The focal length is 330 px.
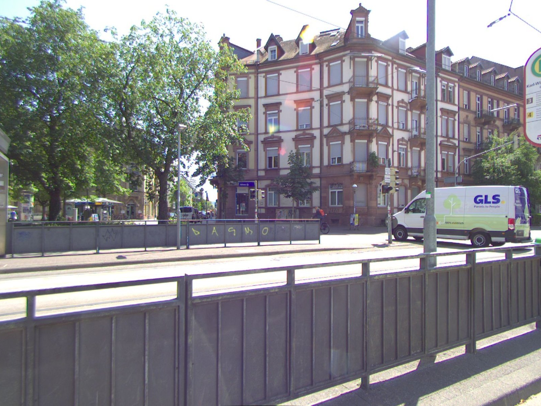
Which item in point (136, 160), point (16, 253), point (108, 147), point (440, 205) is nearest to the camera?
point (16, 253)

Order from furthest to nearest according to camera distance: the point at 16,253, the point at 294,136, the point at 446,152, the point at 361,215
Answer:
the point at 446,152 > the point at 294,136 > the point at 361,215 > the point at 16,253

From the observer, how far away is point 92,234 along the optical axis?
10.2 metres

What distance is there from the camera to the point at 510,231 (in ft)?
43.3

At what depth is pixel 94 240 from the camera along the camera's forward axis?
10226mm

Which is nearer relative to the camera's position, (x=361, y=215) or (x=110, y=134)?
(x=110, y=134)

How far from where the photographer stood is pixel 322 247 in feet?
40.3

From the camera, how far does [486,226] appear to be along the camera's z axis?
14.1 m

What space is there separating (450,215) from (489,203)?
160 cm

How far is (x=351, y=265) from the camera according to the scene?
28.7ft

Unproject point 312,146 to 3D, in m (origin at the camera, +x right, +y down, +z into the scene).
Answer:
(4.10, -5.27, 32.32)

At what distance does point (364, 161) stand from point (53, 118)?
24.0m

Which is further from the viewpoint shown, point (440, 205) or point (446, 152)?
point (446, 152)

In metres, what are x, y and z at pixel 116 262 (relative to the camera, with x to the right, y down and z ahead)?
(-4.08, 1.50, 8.76)

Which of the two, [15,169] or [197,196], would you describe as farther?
[197,196]

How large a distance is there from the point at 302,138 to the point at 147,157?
16634mm

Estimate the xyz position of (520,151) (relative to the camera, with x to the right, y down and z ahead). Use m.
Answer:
(25.46, -5.04, 34.36)

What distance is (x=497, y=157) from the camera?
33.0 meters

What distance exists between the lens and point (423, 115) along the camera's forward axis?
3.21 m

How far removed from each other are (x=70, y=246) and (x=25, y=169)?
11.7 m

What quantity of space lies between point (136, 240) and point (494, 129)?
1809 inches

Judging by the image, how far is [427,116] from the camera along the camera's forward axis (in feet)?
10.5

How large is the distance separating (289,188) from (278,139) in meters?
7.38
